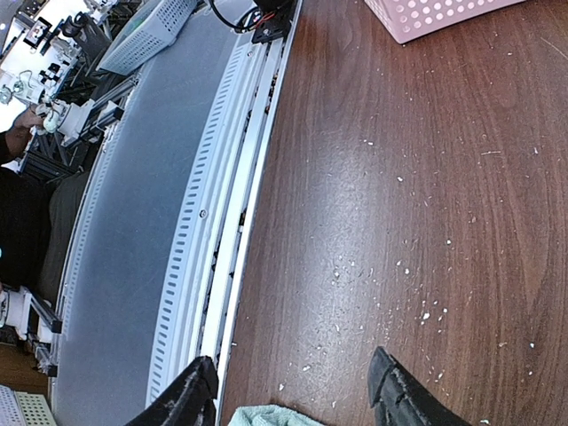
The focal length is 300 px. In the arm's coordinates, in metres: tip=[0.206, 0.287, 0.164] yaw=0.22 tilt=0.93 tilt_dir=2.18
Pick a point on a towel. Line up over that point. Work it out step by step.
Towel: at (264, 414)
Where the gripper would land: (381, 348)
Offset right in the picture ~ -0.098 m
Offset up in the picture ~ -0.056 m
Picture right, in the arm's axes = (cos(yaw), sin(yaw)) = (cos(0.22), sin(0.22)) = (0.976, 0.218)
Picture up, in the arm's axes = (-sin(yaw), cos(yaw)) = (-0.218, 0.976)
Move = offset right * picture right + offset up * picture up = -0.098 * (0.976, 0.218) + (-0.056) * (-0.218, 0.976) = (-0.083, -0.076) m
Goal = tip + move = (0.206, 0.287) + (-0.083, -0.076) = (0.123, 0.211) m
Length of the move = sqrt((-0.083)**2 + (-0.076)**2) = 0.113 m
Lined up already (within 0.02 m)? 0.113 >= 0.02, so no
